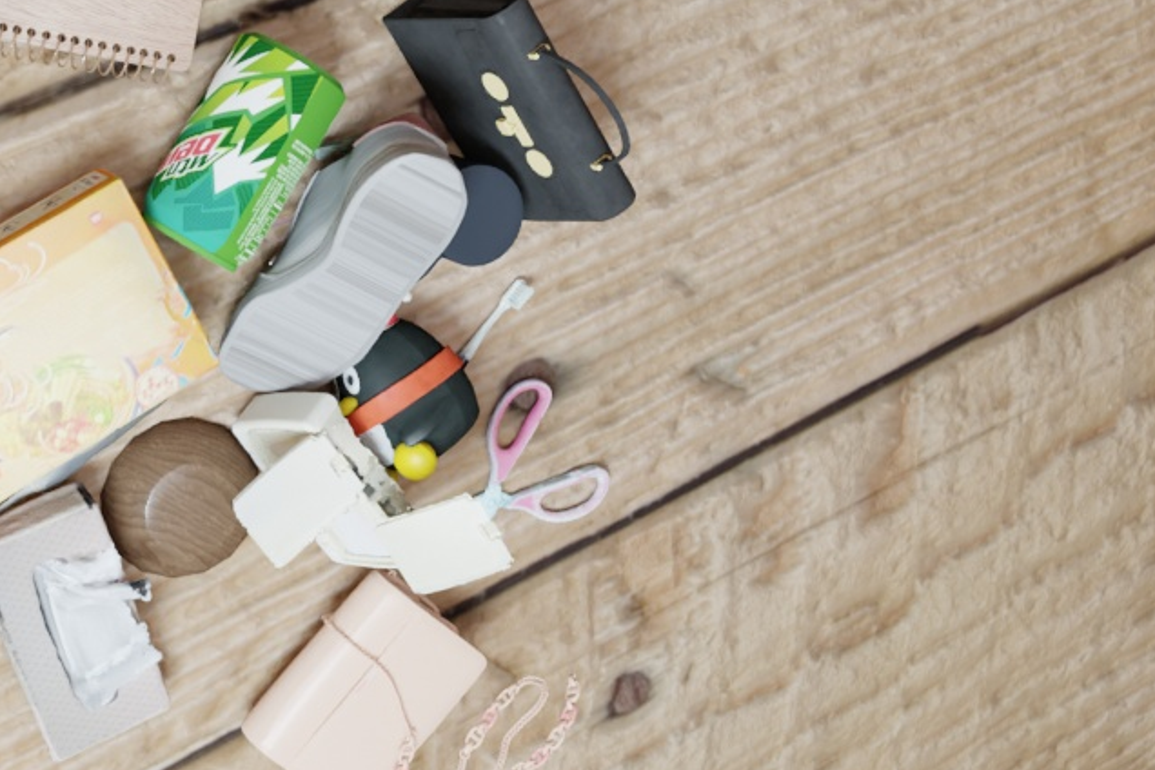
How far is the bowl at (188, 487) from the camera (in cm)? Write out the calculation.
Endpoints: (179, 418), (179, 578)
Real size ≈ 11.1 cm
Size in pixels = 578 - 418 = 160 px
Focal length ≈ 1670 px
Distance = focal length × real size / size in pixels = 1670 × 11.1 / 160 = 115.9 cm
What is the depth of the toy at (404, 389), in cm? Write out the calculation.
Endpoints: (457, 350), (364, 445)
Real size ≈ 9.3 cm
Size in pixels = √((457 - 364)² + (445 - 350)²) = 133 px
Distance = focal length × real size / size in pixels = 1670 × 9.3 / 133 = 116.8 cm
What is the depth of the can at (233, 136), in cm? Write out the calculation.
Endpoints: (300, 54), (186, 247)
Real size ≈ 14.9 cm
Size in pixels = √((300 - 186)² + (247 - 54)²) = 224 px
Distance = focal length × real size / size in pixels = 1670 × 14.9 / 224 = 111.1 cm
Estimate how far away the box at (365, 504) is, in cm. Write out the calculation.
Endpoints: (253, 399), (506, 572)
Real size ≈ 20.3 cm
Size in pixels = √((506 - 253)² + (572 - 399)²) = 306 px
Distance = focal length × real size / size in pixels = 1670 × 20.3 / 306 = 110.8 cm
